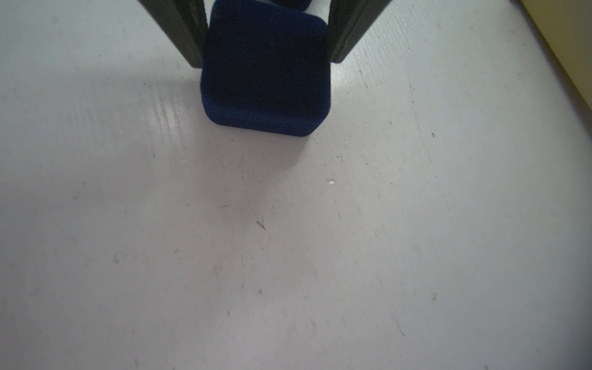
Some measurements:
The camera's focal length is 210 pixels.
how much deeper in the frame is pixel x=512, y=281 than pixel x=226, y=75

approximately 31 mm

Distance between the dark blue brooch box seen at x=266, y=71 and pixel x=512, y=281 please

approximately 170 mm

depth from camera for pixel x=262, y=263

approximately 97 mm

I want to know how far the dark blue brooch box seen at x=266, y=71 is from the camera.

approximately 89 mm

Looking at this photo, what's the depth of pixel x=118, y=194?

approximately 92 mm

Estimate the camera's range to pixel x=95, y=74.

approximately 101 mm

